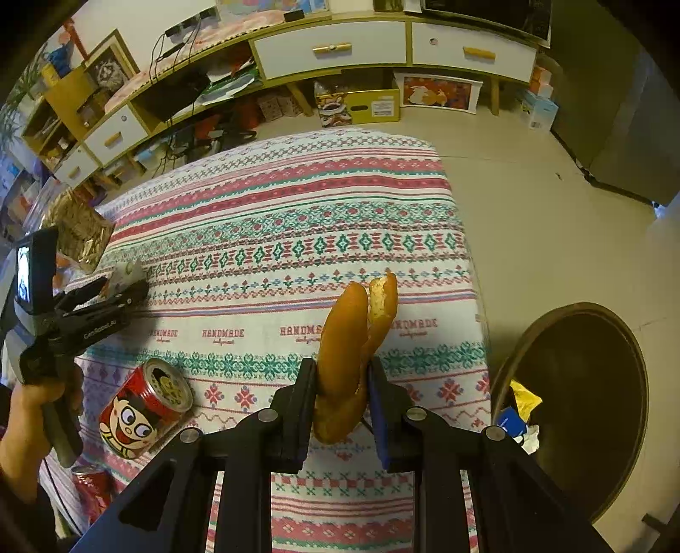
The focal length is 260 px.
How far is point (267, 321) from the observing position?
0.600 ft

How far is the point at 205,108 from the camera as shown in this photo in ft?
2.131

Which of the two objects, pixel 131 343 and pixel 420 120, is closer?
pixel 131 343

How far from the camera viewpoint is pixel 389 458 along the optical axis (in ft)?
0.208

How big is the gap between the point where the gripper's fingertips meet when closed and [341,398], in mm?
26

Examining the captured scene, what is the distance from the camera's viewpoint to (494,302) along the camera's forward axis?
18.46 inches

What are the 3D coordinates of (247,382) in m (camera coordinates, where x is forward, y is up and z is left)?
(0.168, -0.058, 0.065)

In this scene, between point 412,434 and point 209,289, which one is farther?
point 209,289

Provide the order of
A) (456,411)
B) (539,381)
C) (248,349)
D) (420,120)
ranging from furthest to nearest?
(420,120) → (539,381) → (248,349) → (456,411)

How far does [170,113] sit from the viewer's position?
664mm

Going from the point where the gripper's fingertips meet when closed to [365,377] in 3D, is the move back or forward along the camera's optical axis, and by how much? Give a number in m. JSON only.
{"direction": "back", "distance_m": 0.020}

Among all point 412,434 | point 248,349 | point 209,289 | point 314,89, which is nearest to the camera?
point 412,434

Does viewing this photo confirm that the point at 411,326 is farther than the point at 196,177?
No

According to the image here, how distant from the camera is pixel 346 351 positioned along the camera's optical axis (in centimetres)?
10.0

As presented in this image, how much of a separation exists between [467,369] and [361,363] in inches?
3.66

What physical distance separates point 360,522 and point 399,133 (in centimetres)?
89.8

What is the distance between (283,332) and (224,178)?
199mm

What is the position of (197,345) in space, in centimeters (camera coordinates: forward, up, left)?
(18.4, -3.7, 11.5)

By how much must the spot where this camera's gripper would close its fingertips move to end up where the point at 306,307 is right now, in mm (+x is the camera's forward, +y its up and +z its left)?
(53, 31, 26)

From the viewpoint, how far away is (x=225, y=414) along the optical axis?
6.35 inches

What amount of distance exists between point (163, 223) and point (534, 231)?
0.753m

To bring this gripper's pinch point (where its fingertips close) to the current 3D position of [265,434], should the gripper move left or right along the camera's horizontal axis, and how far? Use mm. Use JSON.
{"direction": "left", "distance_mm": 24}

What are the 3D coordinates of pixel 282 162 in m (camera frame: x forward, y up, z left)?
(0.244, 0.144, 0.062)

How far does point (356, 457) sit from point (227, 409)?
9.5 centimetres

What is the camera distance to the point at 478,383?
0.152 m

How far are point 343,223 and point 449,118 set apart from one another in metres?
0.866

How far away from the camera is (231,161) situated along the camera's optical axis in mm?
263
